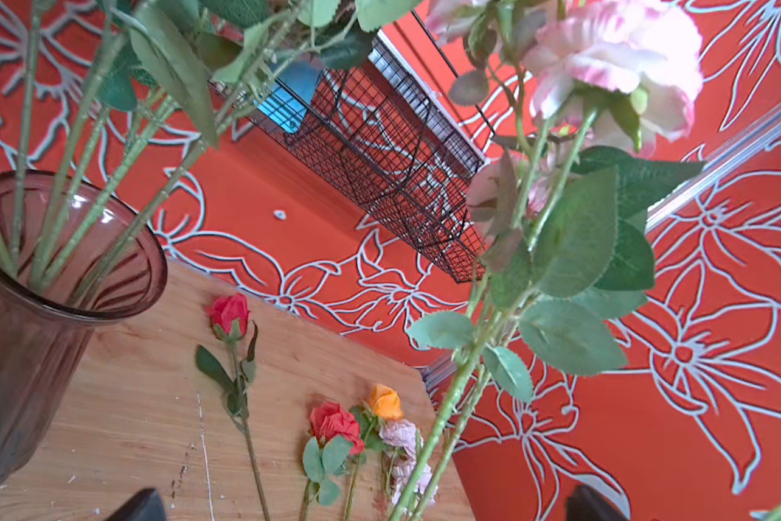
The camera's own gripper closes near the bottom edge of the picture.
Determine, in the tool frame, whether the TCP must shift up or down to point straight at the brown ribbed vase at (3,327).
Shift down.
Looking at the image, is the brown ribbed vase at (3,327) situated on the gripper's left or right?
My answer: left.
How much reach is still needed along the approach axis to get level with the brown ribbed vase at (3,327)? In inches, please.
Still 4.8 in.
